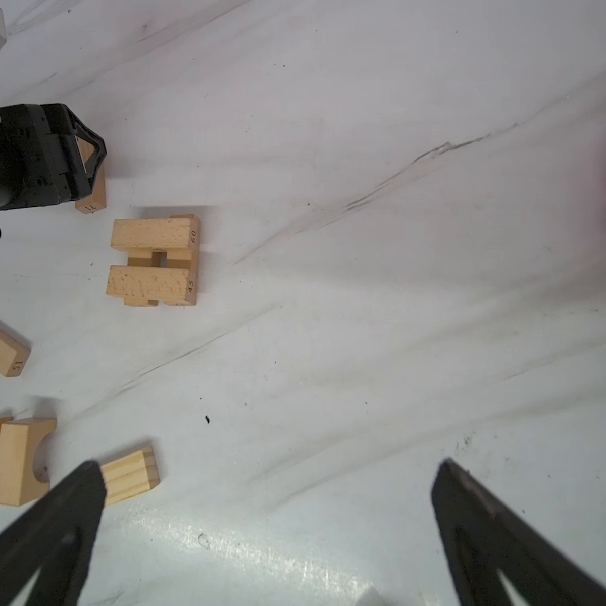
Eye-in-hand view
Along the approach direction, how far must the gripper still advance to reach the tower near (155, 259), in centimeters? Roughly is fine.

Still 22 cm.

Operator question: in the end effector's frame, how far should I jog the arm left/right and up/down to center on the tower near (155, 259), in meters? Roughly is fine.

It's 0.10 m to the left and 0.03 m down.

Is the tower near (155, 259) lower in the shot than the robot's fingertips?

No.

